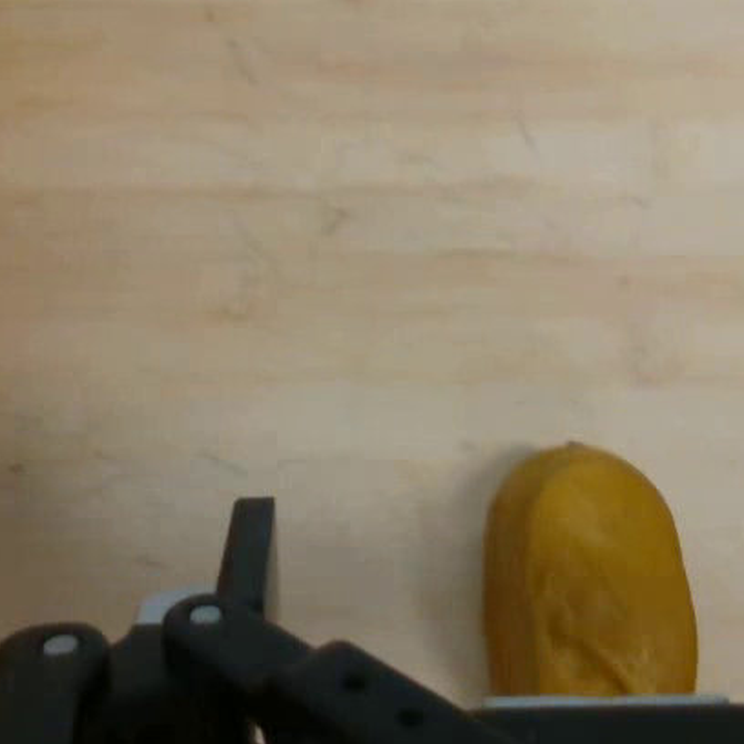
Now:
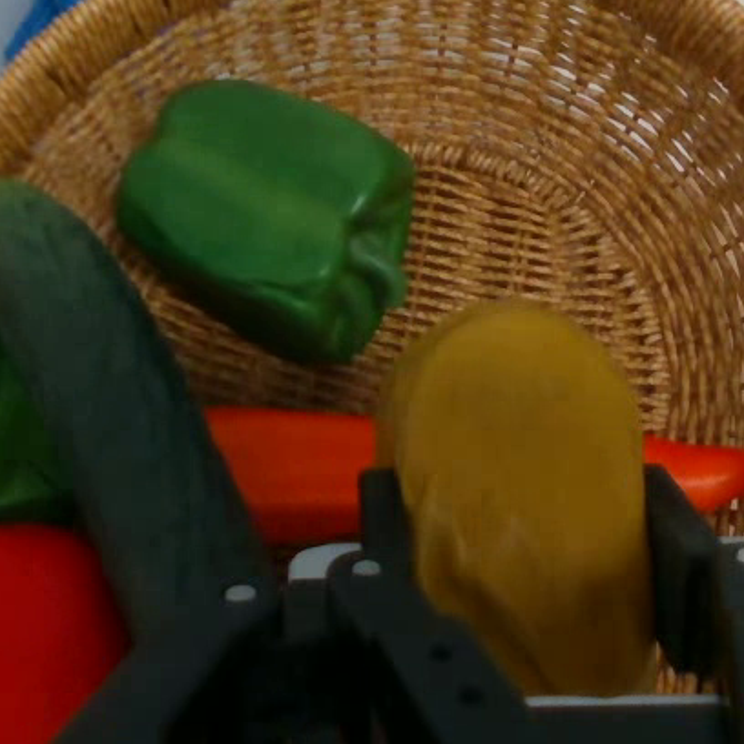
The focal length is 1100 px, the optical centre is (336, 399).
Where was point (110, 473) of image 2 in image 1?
out of view
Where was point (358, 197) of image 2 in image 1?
out of view
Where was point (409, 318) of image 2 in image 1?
out of view
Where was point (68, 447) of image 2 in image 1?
out of view
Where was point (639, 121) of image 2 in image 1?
out of view
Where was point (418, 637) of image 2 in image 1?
on the gripper
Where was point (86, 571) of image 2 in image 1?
out of view
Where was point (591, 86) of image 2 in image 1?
out of view
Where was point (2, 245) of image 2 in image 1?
out of view
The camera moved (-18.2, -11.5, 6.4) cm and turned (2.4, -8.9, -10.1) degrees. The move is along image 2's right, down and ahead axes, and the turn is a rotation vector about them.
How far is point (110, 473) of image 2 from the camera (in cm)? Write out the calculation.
In image 1: out of view, so can't triangulate
Estimated depth ≈ 25.4 cm
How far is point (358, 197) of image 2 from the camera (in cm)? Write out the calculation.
In image 1: out of view, so can't triangulate
Estimated depth ≈ 30.2 cm
